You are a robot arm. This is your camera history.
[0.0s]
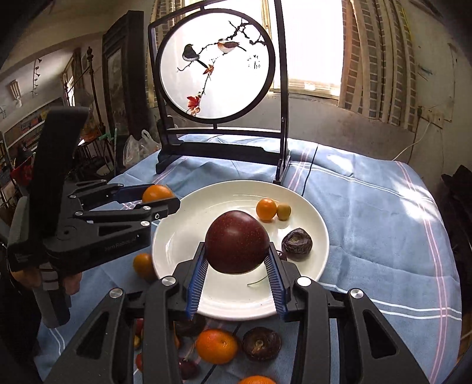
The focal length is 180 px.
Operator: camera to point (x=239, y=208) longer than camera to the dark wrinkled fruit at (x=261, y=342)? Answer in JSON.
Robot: {"value": true}
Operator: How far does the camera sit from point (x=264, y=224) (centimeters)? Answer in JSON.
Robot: {"value_cm": 29.5}
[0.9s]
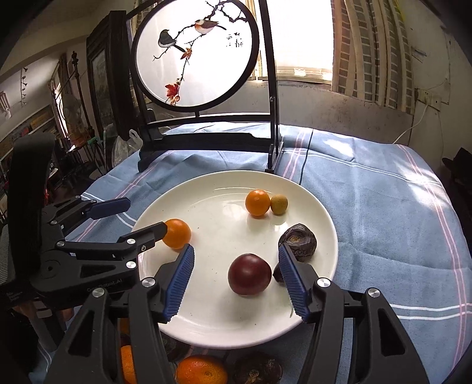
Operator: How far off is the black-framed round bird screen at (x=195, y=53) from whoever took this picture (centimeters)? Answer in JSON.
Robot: {"value_cm": 26.8}
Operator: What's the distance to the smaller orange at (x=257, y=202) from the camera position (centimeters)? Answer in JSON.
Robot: {"value_cm": 23.6}
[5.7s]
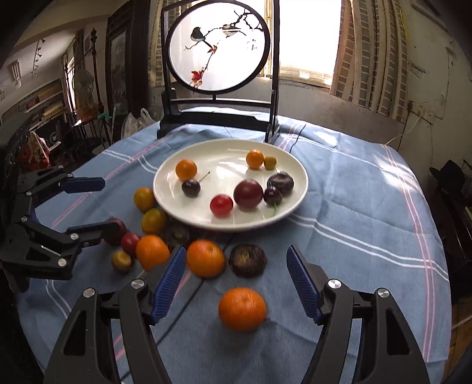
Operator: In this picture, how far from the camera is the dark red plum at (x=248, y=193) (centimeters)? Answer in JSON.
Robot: {"value_cm": 24.2}
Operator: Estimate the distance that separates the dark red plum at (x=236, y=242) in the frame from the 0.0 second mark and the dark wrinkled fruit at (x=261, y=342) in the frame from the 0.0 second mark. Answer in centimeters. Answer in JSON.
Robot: {"value_cm": 13.1}
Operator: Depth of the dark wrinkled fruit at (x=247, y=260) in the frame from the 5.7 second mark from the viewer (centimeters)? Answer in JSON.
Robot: {"value_cm": 18.6}
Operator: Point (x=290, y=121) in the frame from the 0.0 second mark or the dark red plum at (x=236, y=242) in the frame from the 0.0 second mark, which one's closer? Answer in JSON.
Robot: {"value": "dark red plum at (x=236, y=242) in the frame from the 0.0 second mark"}
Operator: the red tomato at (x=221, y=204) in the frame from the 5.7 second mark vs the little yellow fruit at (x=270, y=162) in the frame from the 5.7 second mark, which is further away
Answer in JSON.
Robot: {"value": "little yellow fruit"}
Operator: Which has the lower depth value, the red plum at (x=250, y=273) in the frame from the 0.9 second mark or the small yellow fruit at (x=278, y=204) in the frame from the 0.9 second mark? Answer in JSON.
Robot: {"value": "red plum"}
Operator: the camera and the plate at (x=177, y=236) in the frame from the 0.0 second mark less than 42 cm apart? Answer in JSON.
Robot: {"value": true}
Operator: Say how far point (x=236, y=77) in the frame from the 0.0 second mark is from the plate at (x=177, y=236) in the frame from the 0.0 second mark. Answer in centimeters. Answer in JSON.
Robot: {"value_cm": 34.1}
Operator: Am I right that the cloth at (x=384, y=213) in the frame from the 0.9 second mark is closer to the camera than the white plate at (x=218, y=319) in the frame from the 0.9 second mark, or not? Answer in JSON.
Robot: {"value": false}
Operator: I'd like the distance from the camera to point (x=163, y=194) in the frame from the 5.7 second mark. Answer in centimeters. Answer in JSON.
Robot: {"value_cm": 26.4}
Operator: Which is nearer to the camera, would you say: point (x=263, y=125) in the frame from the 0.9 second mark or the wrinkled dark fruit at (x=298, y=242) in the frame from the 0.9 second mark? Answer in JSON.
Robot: {"value": "wrinkled dark fruit at (x=298, y=242) in the frame from the 0.9 second mark"}
